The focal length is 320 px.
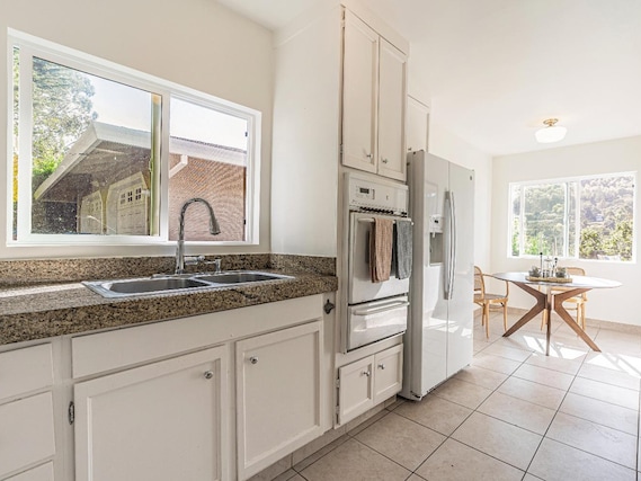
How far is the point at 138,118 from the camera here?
1852mm

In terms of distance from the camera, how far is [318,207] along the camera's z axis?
6.27 feet

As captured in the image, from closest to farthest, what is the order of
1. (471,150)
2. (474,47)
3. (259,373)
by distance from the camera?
(259,373)
(474,47)
(471,150)

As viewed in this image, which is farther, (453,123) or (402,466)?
(453,123)

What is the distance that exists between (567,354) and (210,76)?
4104 millimetres

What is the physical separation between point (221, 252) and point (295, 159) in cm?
76

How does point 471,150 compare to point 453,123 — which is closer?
point 453,123

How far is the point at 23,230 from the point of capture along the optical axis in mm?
1500

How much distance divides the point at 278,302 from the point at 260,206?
935 millimetres

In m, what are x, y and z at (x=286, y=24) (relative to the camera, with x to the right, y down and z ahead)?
(-0.22, -1.42, 2.14)

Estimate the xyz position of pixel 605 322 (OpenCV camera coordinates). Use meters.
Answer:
(3.80, 1.09, 4.18)

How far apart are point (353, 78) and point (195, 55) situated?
94 cm

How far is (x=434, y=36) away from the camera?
2186 millimetres

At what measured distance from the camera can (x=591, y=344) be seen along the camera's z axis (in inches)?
133

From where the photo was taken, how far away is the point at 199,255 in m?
1.97

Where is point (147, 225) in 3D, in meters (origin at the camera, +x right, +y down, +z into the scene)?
(-0.99, -0.08, 1.88)

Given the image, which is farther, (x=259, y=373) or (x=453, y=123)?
(x=453, y=123)

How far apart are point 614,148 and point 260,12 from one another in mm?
4757

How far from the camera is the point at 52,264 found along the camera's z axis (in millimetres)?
1477

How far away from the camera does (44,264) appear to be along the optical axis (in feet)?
4.79

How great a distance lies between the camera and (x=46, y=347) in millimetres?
960

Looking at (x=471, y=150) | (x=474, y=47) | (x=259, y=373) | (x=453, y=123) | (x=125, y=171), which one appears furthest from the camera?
(x=471, y=150)

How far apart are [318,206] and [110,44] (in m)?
1.31
